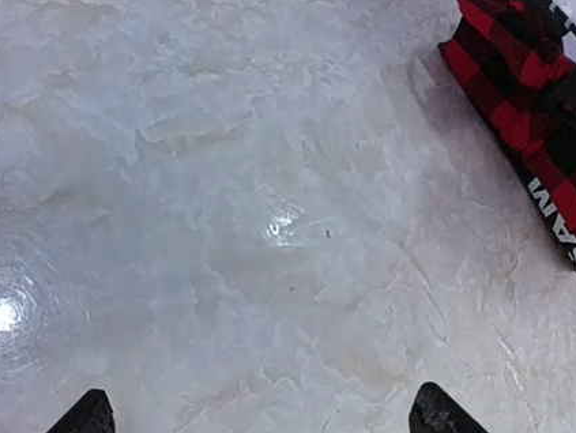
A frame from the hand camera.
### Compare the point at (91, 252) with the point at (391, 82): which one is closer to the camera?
The point at (91, 252).

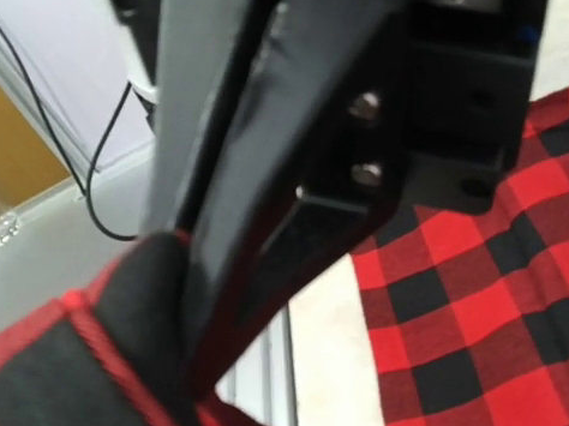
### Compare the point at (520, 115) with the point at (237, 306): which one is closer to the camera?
The point at (237, 306).

